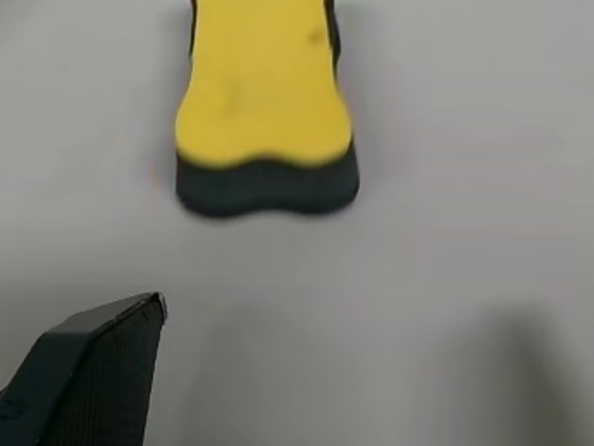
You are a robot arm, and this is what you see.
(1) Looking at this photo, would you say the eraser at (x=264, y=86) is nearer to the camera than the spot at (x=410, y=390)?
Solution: no
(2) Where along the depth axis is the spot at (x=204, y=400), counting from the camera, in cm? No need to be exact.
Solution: 12 centimetres
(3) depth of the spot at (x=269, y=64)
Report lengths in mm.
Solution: 151 millimetres
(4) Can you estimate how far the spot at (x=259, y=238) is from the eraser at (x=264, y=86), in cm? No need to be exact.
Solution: 3 centimetres
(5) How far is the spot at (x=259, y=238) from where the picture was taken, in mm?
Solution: 140 millimetres
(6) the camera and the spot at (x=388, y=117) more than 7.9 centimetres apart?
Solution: yes
